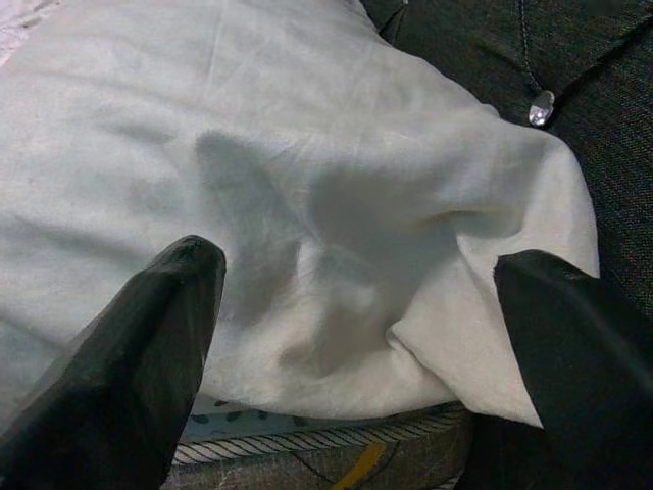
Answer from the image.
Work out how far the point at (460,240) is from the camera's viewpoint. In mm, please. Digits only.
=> 150
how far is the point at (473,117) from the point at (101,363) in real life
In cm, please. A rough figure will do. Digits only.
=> 15
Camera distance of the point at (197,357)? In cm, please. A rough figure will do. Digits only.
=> 8
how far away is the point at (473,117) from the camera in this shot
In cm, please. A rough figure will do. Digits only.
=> 16
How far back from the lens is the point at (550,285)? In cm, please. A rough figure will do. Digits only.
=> 8
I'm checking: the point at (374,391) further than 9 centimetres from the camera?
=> yes
